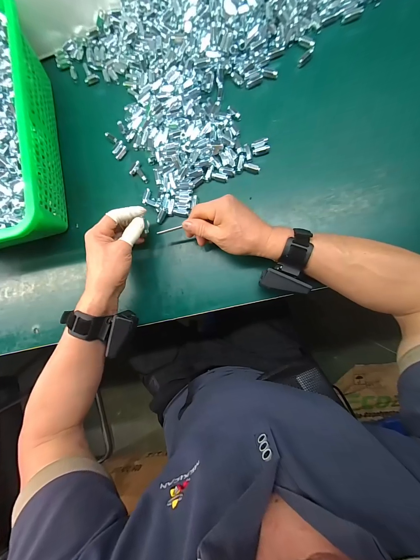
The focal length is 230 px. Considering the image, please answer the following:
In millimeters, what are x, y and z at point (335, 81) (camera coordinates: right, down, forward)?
(206, -327, 376)

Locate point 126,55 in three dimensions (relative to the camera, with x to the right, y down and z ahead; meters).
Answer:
(-0.153, -0.413, 0.421)

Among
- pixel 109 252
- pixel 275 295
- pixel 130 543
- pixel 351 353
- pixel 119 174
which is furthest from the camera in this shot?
pixel 351 353

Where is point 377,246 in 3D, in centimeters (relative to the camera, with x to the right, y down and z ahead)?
(21.3, -4.3, 29.0)

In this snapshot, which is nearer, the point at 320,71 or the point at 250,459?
the point at 250,459

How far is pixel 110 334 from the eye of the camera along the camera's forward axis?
33.1cm

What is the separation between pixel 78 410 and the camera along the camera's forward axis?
1.075ft

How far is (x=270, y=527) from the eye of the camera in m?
0.183

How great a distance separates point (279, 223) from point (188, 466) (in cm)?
35.6

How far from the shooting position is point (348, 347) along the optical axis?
1123 mm

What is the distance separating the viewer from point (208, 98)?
1.299ft

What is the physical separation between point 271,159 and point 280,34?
0.669ft

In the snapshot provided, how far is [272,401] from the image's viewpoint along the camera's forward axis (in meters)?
0.330

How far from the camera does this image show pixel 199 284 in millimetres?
391

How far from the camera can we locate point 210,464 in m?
0.251

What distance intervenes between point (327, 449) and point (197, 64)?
1.870 feet

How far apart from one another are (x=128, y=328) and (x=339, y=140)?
0.434 meters

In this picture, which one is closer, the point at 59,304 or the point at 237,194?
the point at 237,194

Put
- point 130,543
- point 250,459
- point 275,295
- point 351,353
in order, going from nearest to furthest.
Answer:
point 130,543 → point 250,459 → point 275,295 → point 351,353

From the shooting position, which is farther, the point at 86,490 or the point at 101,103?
the point at 101,103

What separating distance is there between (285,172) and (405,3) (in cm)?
32.2

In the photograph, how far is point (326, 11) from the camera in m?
0.372

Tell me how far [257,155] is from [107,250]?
0.286 metres
